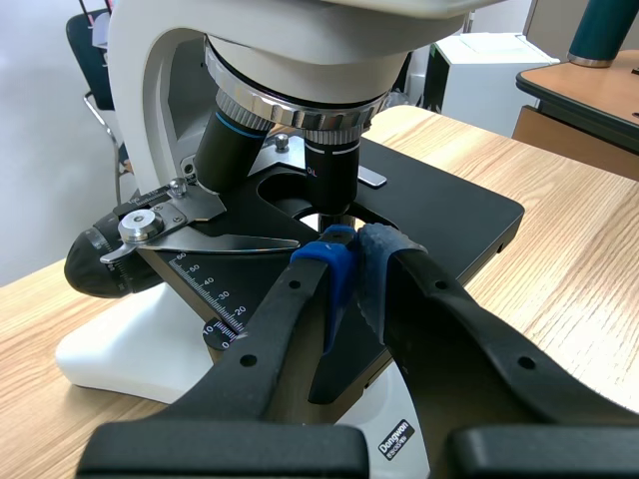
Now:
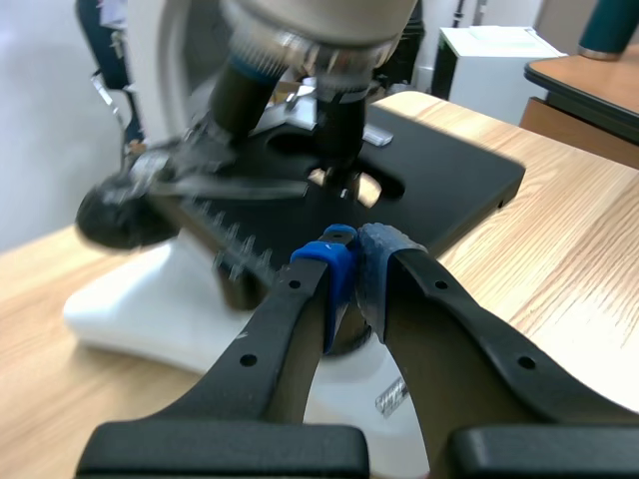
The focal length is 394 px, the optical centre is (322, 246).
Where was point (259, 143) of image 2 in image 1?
[251, 187]
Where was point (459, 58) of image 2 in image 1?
[451, 66]
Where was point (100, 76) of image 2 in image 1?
[91, 97]
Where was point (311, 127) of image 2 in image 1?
[303, 167]
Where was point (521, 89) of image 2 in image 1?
[514, 94]
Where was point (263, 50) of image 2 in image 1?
[250, 108]
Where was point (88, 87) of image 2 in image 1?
[81, 108]
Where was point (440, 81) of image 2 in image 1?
[433, 88]
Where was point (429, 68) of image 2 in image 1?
[422, 75]
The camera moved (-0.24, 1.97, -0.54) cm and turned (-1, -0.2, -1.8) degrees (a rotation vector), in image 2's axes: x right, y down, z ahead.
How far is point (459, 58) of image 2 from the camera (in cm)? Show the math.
In image 1: (451, 66)
Lens distortion: small
With the camera's turn undone = (451, 66) rotated by (1, 0.2, 1.8) degrees = (459, 62)
Shift in y = 62 - 58 = 4 px, too small to triangulate
Estimated depth ≈ 163.0 cm
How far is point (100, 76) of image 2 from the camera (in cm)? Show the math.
In image 1: (91, 97)
Lens distortion: small
With the camera's turn undone = (91, 97) rotated by (1, 0.2, 1.8) degrees = (96, 82)
Shift in y = 82 - 76 = 6 px, too small to triangulate
Estimated depth ≈ 106.8 cm
